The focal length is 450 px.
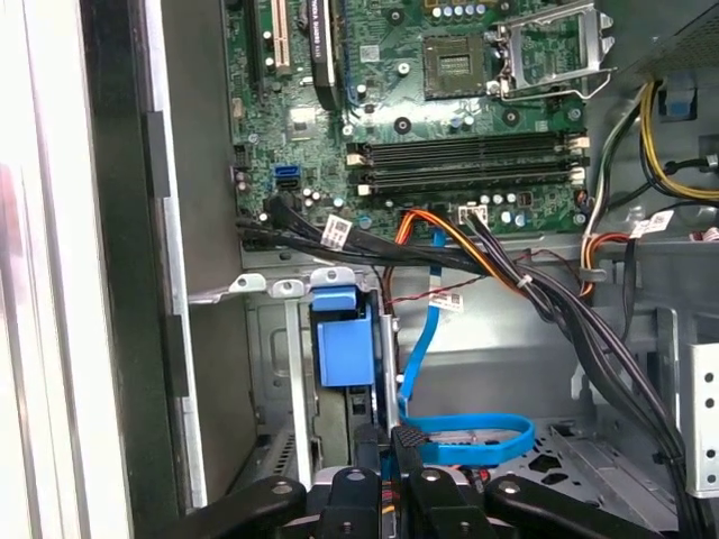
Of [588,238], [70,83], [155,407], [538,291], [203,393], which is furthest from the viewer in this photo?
[70,83]

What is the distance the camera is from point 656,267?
237 millimetres

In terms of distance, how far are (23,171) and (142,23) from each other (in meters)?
0.255

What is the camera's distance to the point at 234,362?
0.293m

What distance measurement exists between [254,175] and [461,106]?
0.152m

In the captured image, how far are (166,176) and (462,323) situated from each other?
23.7 cm

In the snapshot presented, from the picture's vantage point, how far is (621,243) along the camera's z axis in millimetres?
270

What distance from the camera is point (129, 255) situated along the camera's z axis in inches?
6.37

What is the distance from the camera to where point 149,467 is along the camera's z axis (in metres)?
0.166

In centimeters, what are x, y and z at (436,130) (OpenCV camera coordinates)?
(5.5, -10.0, 30.9)

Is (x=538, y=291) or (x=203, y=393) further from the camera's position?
(x=538, y=291)

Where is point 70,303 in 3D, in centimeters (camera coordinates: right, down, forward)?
(-22.4, 2.3, 34.6)

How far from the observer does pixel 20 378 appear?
0.350 meters

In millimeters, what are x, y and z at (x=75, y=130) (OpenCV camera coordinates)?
(-216, -110, 338)

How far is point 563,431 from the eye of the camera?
1.072ft

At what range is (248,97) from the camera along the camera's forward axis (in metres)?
0.312

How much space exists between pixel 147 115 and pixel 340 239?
116 mm

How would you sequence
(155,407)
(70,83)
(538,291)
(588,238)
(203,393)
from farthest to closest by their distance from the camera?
(70,83) → (588,238) → (538,291) → (203,393) → (155,407)

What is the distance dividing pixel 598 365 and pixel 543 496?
0.437 ft

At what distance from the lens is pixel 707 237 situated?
24.7 cm

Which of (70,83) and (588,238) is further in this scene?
(70,83)

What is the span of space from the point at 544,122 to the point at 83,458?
17.00 inches
